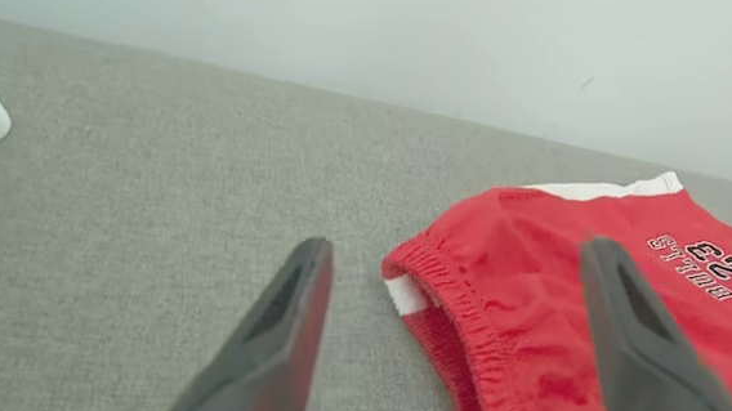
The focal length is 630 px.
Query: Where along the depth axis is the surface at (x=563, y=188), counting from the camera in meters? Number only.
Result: 0.378
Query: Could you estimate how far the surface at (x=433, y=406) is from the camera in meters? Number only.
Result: 0.233
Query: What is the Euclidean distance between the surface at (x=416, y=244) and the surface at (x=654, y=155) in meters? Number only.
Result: 0.523
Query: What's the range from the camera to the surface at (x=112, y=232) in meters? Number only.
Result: 0.263
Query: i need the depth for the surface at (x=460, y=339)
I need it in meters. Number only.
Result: 0.245
